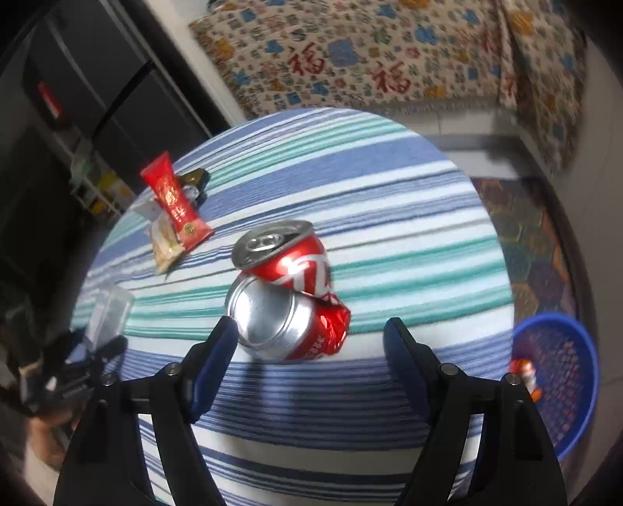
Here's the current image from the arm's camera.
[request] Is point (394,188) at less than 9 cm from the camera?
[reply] Nope.
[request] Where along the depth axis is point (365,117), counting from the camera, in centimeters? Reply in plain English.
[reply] As far as I can tell, point (365,117) is 26.2 cm from the camera.
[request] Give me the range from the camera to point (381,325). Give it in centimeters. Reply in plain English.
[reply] The camera depth at point (381,325) is 13.0 cm.
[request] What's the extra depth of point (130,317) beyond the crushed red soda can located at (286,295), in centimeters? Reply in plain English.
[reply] The front-to-back separation from the crushed red soda can located at (286,295) back to point (130,317) is 10.5 cm.
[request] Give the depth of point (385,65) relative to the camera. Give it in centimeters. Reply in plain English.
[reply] The camera sees point (385,65) at a depth of 51.7 cm.
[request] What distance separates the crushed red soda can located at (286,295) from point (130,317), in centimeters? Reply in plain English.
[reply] The crushed red soda can located at (286,295) and point (130,317) are 23.6 cm apart.
